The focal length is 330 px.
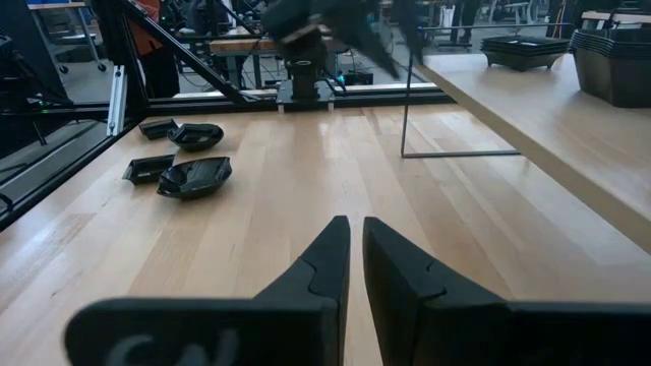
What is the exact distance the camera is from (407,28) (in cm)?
27.5

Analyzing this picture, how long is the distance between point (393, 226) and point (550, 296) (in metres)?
0.16

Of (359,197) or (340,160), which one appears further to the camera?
(340,160)

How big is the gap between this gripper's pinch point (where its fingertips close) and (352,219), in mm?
282

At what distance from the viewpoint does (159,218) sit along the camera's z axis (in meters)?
0.40

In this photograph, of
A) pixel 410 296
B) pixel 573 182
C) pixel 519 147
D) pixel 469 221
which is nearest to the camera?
pixel 410 296

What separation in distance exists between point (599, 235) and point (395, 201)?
0.22 meters

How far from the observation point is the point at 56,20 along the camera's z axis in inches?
124.26

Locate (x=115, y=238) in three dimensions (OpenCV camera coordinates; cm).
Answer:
(-23.8, 6.1, 37.2)

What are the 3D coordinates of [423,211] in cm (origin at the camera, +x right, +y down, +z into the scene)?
(12.0, 3.3, 40.0)

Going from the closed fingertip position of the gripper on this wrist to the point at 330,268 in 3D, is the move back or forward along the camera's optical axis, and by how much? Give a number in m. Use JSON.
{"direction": "back", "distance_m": 0.039}

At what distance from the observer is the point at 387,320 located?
8.2cm

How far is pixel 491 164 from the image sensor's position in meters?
0.50

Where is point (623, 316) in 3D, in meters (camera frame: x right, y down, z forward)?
(0.032, 0.014, 0.035)

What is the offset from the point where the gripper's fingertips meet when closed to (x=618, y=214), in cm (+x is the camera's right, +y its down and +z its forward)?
(14.3, -0.3, 6.1)

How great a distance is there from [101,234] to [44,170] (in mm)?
239

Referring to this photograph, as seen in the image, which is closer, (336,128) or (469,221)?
(469,221)

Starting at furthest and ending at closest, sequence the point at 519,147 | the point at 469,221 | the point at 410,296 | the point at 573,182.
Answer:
1. the point at 469,221
2. the point at 519,147
3. the point at 573,182
4. the point at 410,296

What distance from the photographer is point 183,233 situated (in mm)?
375

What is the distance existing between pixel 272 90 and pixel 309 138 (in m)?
0.26

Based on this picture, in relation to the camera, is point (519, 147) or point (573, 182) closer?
point (573, 182)

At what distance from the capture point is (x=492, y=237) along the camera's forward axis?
356 millimetres

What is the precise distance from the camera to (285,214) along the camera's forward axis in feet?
1.32

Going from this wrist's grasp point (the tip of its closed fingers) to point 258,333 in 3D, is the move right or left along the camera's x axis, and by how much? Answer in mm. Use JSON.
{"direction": "left", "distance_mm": 18}

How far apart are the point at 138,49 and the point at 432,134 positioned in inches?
25.63

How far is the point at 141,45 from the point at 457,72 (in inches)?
25.98

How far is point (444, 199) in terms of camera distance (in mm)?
421
